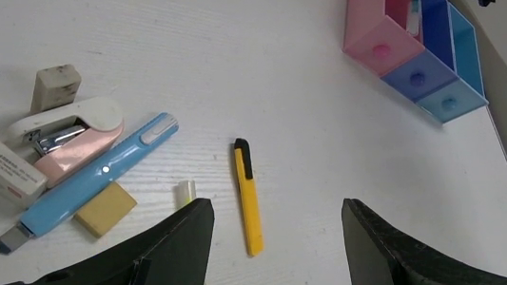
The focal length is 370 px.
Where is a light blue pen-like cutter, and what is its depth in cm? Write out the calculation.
Location: (87, 182)
Opposite edges: (76, 172), (94, 196)
Apparent span = sqrt((94 - 76)**2 + (196 - 172)**2) = 30 px
Real span ~ 1.9 cm
Depth = focal length * real span / apparent span = 370 * 1.9 / 30 = 23.4 cm
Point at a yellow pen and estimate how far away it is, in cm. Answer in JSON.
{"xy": [246, 199], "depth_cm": 31.7}
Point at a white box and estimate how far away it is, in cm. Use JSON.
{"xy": [8, 171], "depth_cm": 20.4}
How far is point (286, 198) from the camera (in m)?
0.353
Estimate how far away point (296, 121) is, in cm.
39.5
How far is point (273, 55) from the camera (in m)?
0.408
